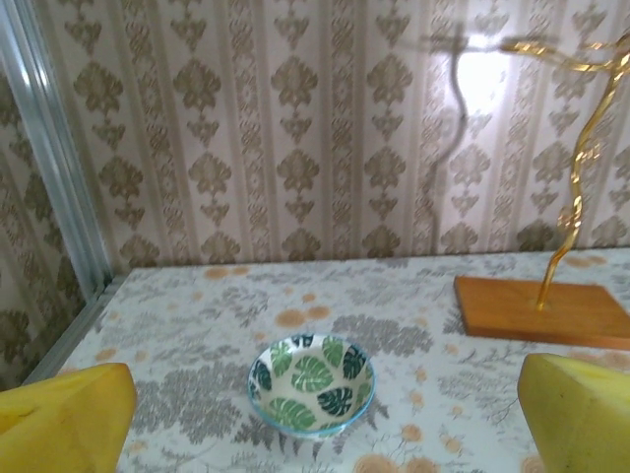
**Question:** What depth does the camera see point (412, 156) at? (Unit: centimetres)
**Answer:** 61.9 cm or so.

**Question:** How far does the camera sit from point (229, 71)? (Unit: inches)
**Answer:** 21.7 in.

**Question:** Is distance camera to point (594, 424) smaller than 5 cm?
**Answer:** no

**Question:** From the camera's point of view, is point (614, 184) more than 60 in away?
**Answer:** no

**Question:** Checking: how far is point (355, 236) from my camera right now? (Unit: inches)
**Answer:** Estimated at 26.6 in.

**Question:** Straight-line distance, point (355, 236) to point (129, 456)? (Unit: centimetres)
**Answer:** Best guess: 45.2 cm.

